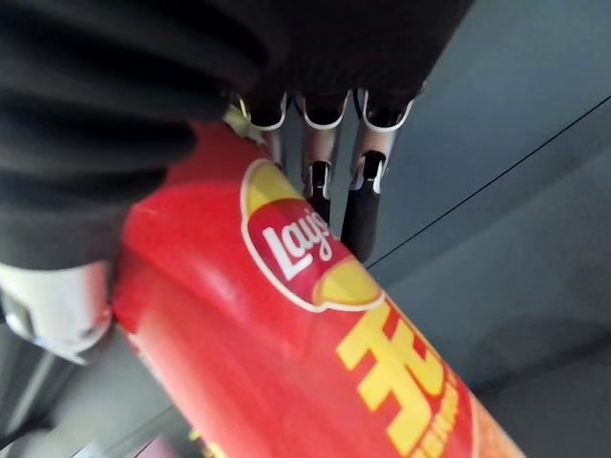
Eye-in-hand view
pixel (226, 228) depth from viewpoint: 0.08m
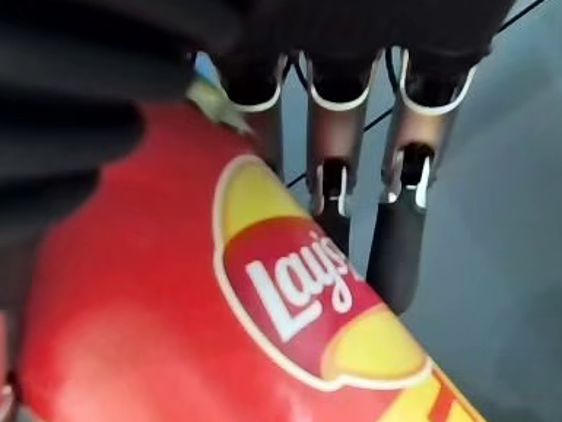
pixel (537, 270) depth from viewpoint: 0.28m
